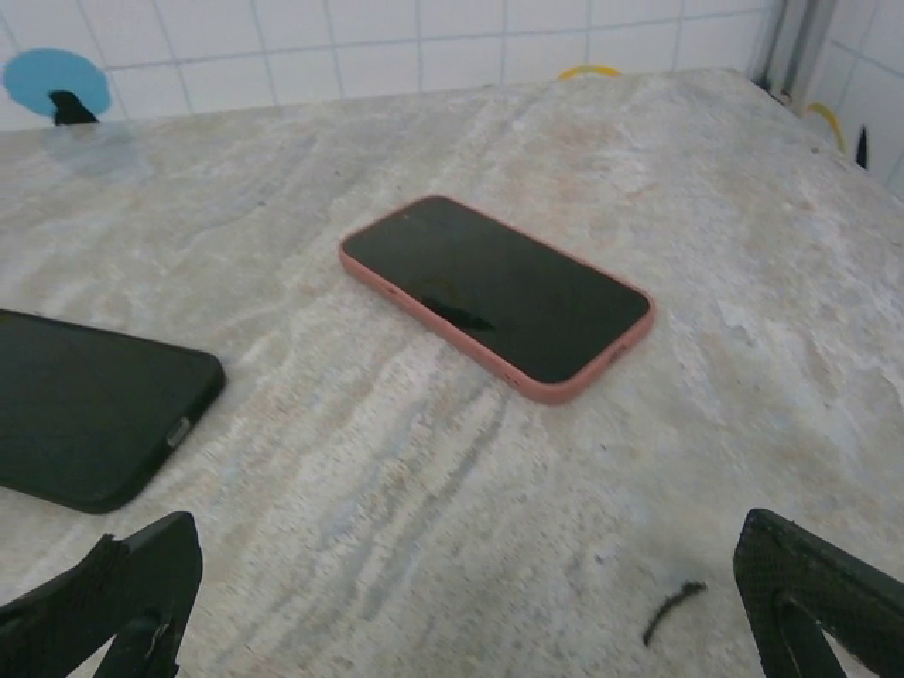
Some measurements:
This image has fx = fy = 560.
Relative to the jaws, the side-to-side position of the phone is 1.3 centimetres right.
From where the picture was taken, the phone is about 24.4 centimetres away.
